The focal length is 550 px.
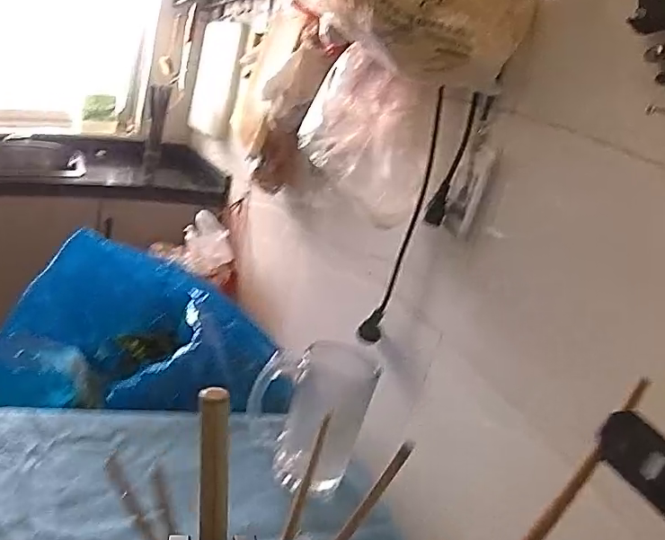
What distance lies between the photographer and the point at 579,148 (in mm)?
545

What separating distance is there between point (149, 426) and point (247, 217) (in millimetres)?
834

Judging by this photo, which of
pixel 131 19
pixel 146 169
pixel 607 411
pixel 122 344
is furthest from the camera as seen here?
pixel 131 19

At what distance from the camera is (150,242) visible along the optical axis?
1475 mm

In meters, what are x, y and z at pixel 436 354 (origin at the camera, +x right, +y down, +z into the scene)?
(0.138, 0.106, 0.718)

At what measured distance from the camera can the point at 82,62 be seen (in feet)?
5.814

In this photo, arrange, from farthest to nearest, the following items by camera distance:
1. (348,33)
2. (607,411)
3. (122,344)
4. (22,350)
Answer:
(122,344)
(22,350)
(348,33)
(607,411)

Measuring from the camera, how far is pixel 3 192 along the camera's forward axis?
1243 millimetres

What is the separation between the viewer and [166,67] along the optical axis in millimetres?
1738

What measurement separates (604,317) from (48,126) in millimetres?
1892

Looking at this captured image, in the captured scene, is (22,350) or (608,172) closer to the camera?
(608,172)

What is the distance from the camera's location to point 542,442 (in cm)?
54.6

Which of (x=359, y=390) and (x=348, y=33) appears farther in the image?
(x=348, y=33)

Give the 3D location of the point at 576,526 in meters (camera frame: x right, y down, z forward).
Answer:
(0.261, 0.236, 0.480)

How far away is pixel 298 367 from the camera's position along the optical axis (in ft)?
1.818

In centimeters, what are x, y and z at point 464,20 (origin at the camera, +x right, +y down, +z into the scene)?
(15.2, -27.7, 55.0)

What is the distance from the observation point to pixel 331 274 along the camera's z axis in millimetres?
983

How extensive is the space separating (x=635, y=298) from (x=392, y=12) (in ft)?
1.226

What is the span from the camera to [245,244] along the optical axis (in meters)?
1.365

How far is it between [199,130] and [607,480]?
65.10 inches

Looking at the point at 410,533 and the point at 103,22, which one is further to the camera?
the point at 103,22

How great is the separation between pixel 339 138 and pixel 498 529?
531 millimetres

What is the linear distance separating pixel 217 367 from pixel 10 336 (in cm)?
30.6
